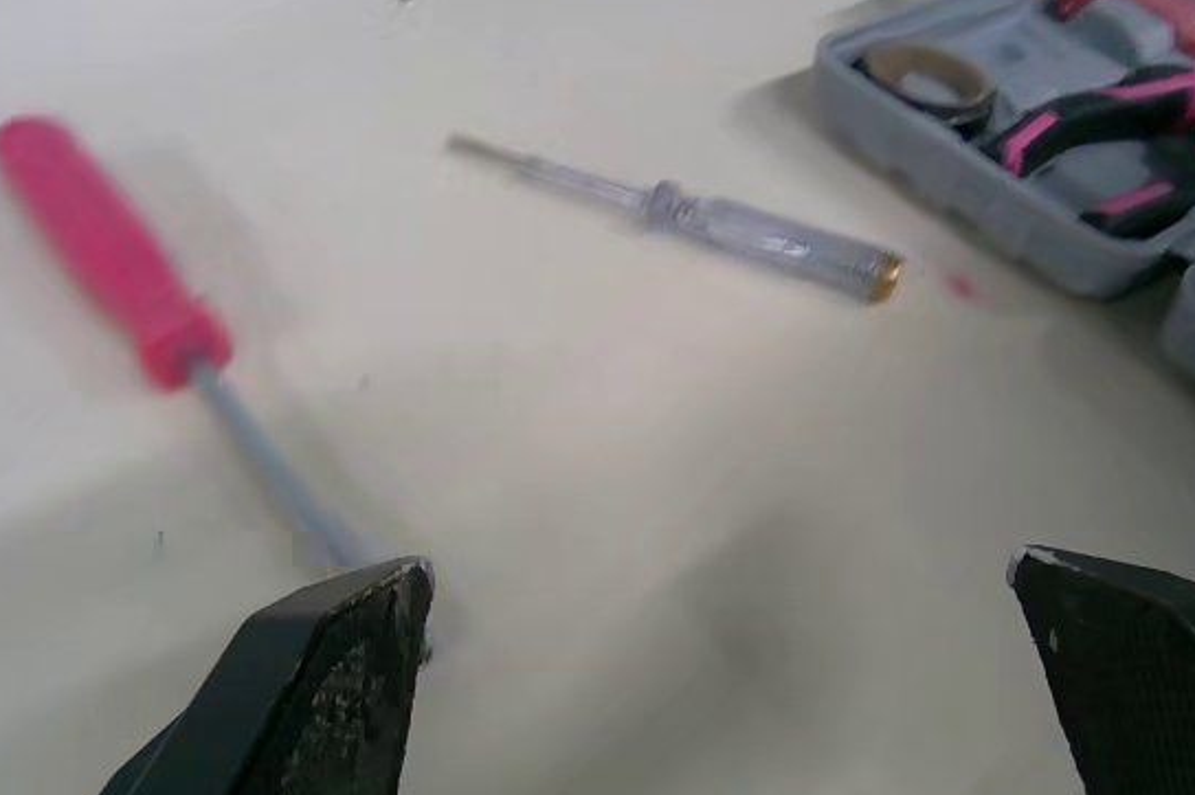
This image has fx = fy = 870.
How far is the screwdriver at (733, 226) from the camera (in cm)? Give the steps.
Actual span ≈ 12.4 cm
Endpoints: (455, 134), (895, 281)
Span in pixels = √((895 − 455)² + (281 − 134)²) = 464 px
Distance = focal length × actual span ÷ span in pixels = 870 × 12.4 ÷ 464 = 23.2 cm
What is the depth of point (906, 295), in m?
0.22
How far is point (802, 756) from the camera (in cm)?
14.7
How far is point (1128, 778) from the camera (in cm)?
8.1
